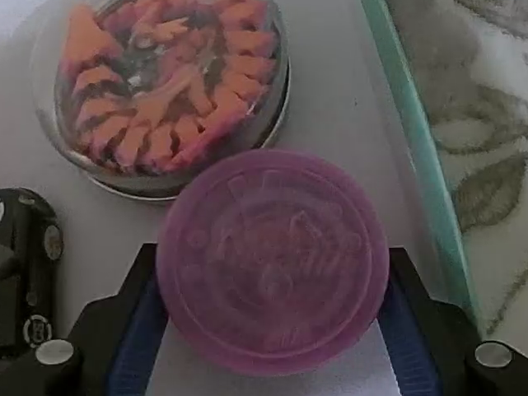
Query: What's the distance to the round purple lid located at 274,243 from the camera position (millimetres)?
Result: 103 mm
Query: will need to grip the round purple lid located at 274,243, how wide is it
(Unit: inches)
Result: 2 in
